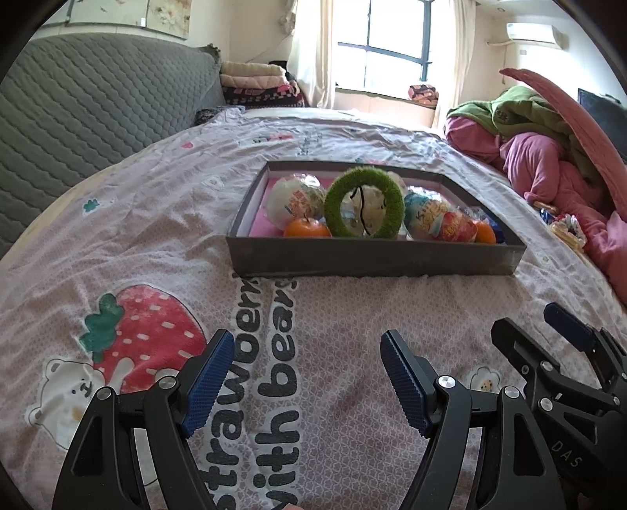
is the camera less than 40 cm away from pixel (x=296, y=235)
Answer yes or no.
Yes.

What's the distance to pixel (x=133, y=351) from the camera position, in centimeters? Number only.
12.2

Find a shallow grey box and give the pixel.
(x=372, y=261)

